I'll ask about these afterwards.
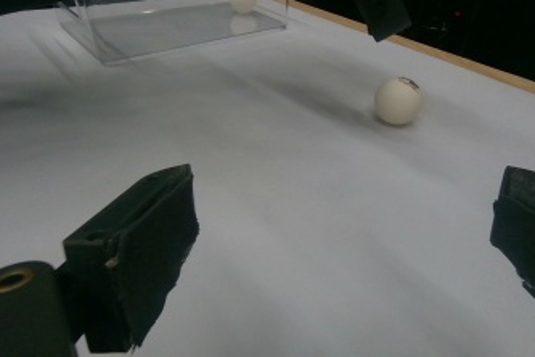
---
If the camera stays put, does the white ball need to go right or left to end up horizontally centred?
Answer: Left
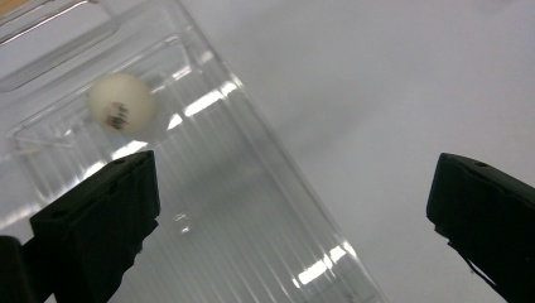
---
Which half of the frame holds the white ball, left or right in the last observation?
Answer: Left
